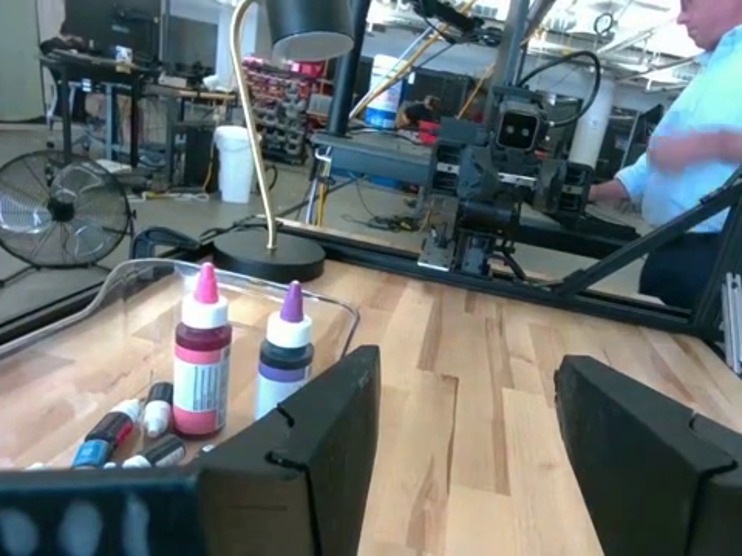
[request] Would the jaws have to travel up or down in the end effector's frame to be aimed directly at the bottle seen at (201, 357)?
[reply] It's down in the gripper's frame.
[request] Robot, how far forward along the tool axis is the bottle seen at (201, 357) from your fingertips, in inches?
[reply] Approximately 8 in.
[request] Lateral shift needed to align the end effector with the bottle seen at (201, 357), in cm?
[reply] 16 cm to the left, roughly.
